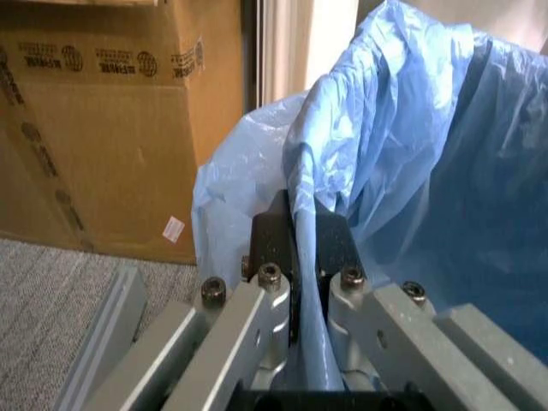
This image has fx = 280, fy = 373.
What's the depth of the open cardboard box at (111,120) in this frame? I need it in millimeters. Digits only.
418
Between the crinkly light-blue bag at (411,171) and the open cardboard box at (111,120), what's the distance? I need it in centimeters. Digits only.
42
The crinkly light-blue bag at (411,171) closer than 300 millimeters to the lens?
yes
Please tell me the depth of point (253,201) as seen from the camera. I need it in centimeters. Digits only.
16
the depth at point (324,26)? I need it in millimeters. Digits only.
609
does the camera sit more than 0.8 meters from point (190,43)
no
